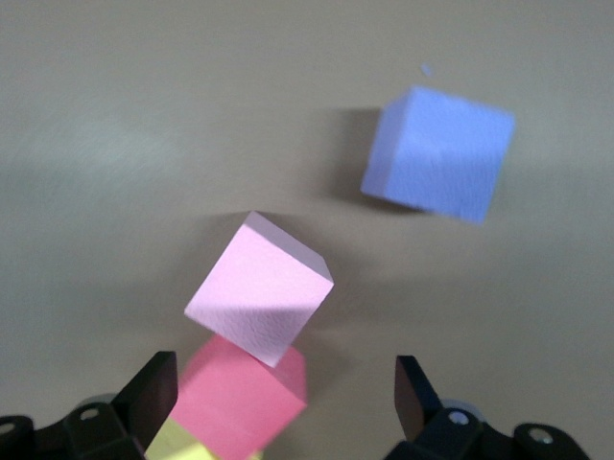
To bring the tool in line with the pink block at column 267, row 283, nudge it left.
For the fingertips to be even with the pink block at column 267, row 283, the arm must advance 4.1 centimetres.
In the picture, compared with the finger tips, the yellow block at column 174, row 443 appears lower.
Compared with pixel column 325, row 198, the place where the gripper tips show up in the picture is lower.
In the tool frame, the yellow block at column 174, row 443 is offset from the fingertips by 8.2 centimetres left, 8.7 centimetres down and 7.8 centimetres forward.
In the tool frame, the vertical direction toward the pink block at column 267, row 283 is up.
